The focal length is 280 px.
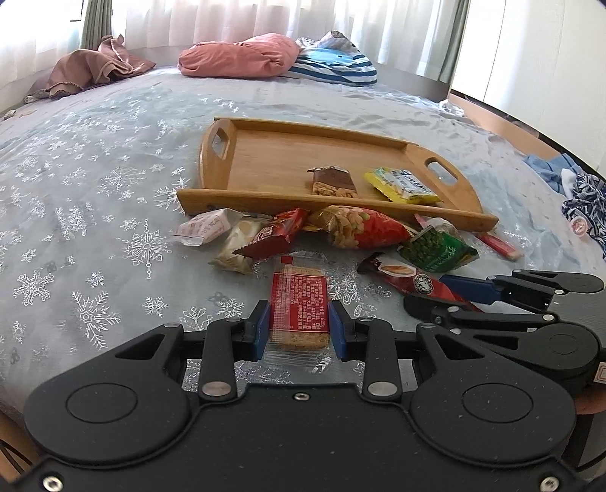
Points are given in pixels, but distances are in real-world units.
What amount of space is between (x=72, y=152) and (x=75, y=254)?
271 mm

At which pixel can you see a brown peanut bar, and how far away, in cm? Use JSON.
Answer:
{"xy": [333, 182], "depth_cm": 30.3}

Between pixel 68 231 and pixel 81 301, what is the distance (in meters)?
0.090

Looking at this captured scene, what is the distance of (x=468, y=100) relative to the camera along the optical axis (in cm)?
131.5

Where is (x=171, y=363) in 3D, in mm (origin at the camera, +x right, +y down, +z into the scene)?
(-39, 37, 72)

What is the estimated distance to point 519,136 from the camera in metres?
0.977

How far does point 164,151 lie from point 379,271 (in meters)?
0.309

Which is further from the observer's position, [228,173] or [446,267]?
[228,173]

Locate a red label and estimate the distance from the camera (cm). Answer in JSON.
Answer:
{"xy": [299, 299], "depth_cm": 15.9}

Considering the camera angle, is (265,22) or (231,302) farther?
(265,22)

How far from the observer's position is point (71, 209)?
0.717ft

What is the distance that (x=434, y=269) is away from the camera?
230mm

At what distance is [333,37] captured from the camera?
1.156 m

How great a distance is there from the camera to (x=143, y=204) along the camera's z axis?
246 mm

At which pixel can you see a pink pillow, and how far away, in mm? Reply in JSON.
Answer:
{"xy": [242, 57], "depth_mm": 952}

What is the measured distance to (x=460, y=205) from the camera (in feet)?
1.129

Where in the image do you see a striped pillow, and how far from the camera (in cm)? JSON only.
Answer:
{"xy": [337, 68], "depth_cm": 119.9}

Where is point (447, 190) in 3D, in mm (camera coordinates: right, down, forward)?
(214, -72, 373)

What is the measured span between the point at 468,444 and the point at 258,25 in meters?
1.841

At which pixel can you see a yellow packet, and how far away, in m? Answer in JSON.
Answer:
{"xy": [403, 186], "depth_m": 0.324}

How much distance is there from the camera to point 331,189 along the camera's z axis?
0.975 ft

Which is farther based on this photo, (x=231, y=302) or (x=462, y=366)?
(x=231, y=302)

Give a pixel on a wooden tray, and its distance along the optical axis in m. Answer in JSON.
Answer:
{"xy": [288, 159], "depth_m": 0.366}
